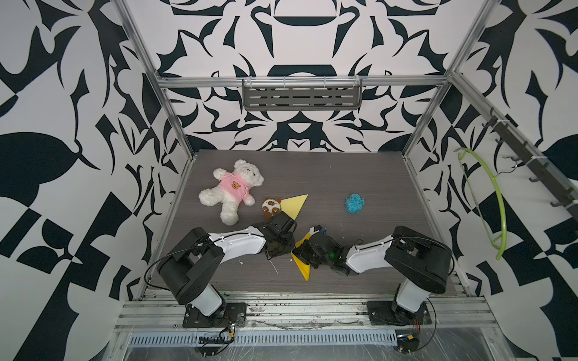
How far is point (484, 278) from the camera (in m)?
0.790
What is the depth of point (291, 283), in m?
0.820
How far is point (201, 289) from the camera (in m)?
0.465
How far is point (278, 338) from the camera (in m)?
0.714
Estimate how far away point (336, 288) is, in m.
0.812
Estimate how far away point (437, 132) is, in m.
1.037
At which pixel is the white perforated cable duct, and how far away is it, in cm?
(134, 339), 71.1 cm
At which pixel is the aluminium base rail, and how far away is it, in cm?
(266, 313), 76.3 cm
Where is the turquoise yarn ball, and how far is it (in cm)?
(354, 204), 99.9 cm
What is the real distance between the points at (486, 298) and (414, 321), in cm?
28.6
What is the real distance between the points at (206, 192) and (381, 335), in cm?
77.5
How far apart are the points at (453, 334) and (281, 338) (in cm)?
54.1
